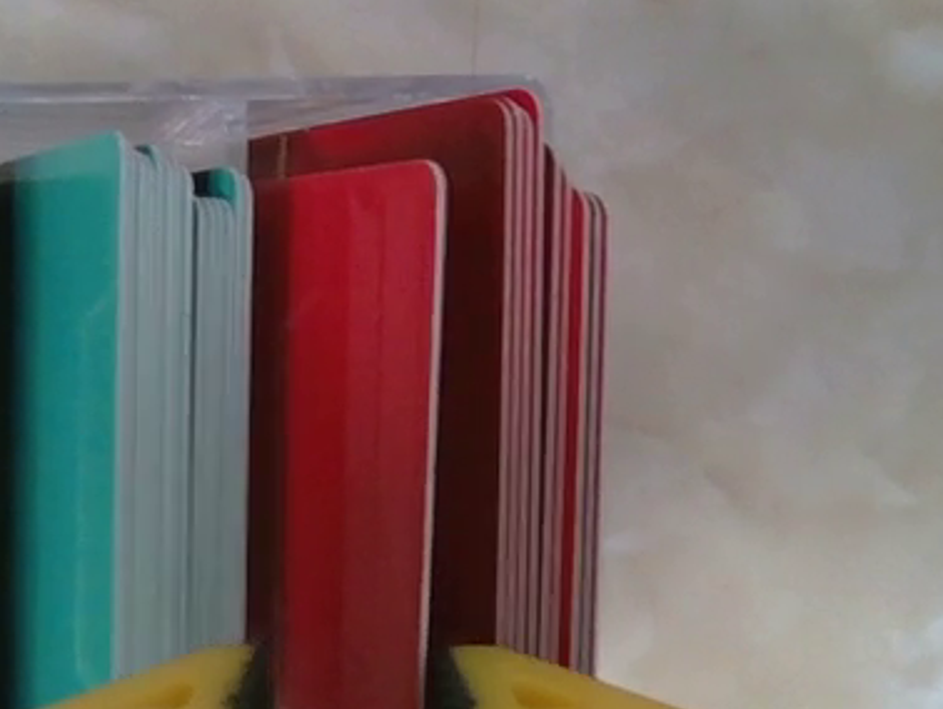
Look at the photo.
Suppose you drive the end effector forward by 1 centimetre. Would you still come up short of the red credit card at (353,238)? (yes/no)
yes
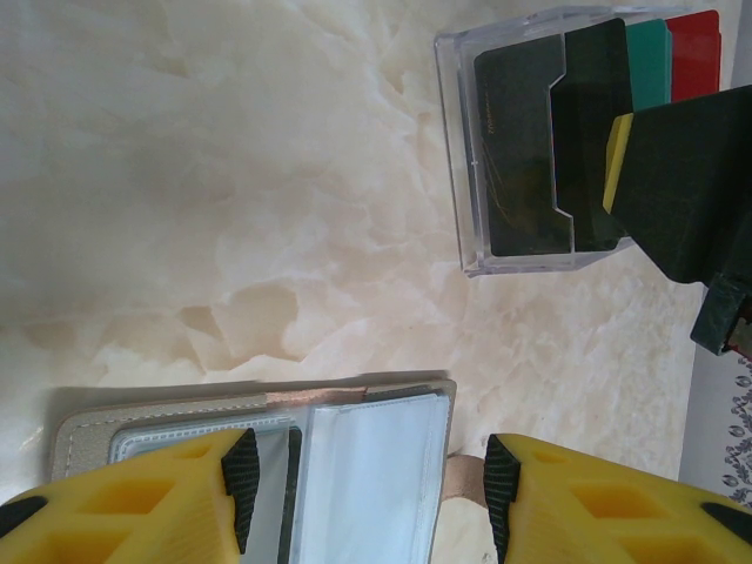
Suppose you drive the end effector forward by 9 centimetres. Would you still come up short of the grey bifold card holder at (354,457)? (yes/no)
no
